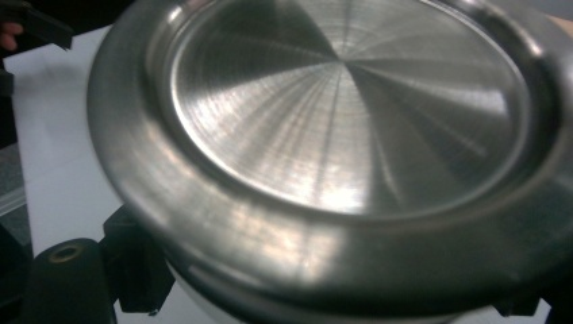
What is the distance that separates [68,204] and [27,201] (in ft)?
0.12

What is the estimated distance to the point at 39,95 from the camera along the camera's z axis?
325 millimetres

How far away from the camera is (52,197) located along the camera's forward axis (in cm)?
23.2

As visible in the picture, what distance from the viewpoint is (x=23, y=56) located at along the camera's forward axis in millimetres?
381

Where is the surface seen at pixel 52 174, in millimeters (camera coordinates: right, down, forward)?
(-199, 11, 248)

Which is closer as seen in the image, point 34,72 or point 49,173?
point 49,173

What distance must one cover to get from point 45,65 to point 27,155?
16.4 centimetres

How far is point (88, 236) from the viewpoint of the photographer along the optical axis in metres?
0.21

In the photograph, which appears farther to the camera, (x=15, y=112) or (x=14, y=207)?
(x=14, y=207)

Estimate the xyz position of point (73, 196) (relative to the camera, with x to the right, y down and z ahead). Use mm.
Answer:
(-168, 28, 231)

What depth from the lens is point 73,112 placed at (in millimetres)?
301

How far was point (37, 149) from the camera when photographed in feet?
0.89

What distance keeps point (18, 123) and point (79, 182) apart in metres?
0.13

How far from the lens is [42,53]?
38.2 centimetres

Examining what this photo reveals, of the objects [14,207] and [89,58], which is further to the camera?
[14,207]

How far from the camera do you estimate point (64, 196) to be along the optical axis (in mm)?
231

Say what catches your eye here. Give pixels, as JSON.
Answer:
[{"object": "lid", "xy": [352, 115]}]
